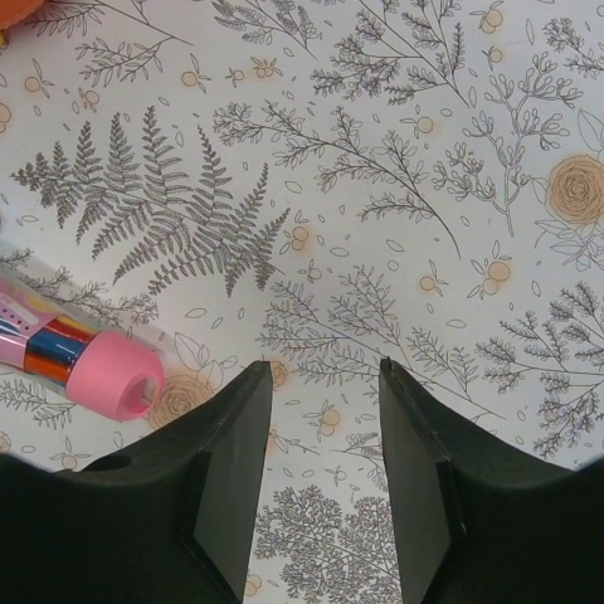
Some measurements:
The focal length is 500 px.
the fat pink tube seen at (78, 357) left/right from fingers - Left: 12.7 cm.
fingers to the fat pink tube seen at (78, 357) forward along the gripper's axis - 6.0 cm.
